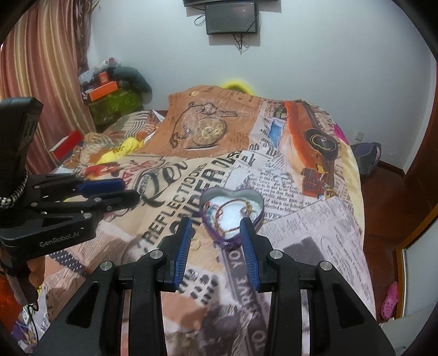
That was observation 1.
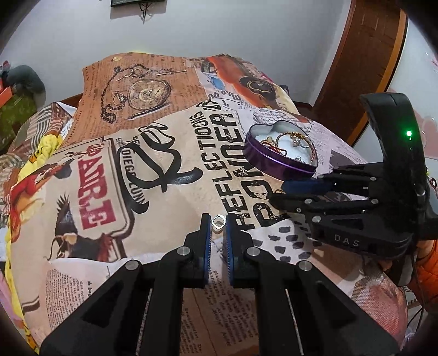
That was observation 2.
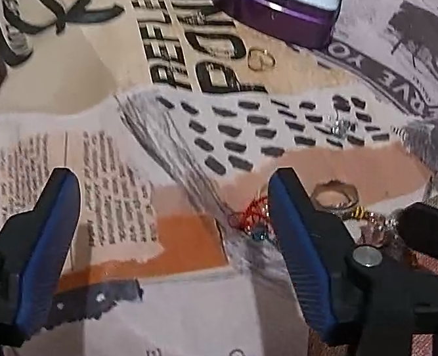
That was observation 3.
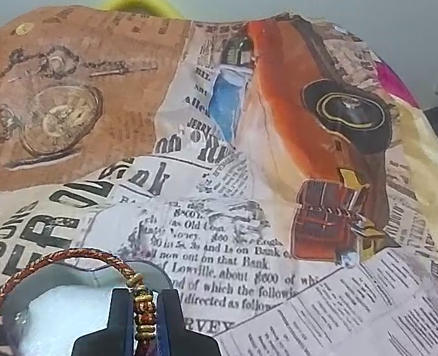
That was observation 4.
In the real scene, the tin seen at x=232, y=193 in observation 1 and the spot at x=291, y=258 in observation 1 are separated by 0.204m, point to point.
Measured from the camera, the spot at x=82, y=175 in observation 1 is 0.644m away.
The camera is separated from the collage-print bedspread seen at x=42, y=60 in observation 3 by 0.218m.
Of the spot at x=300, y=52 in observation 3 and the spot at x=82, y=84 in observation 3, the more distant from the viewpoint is the spot at x=300, y=52 in observation 3.
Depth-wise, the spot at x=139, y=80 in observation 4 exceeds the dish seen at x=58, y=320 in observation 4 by 0.349m.
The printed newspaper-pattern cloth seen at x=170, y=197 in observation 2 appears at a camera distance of 0.159m.
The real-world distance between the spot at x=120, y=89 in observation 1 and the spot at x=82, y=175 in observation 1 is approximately 1.063m.
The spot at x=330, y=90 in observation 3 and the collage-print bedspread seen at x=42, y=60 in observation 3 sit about 0.178m from each other.
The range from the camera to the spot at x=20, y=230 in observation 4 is 0.274m.
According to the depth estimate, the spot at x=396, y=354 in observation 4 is 0.208m from the camera.
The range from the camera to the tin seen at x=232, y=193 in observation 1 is 0.274m.
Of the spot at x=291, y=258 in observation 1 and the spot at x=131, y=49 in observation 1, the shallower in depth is the spot at x=291, y=258 in observation 1.
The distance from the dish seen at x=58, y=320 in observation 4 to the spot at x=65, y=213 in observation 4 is 0.107m.
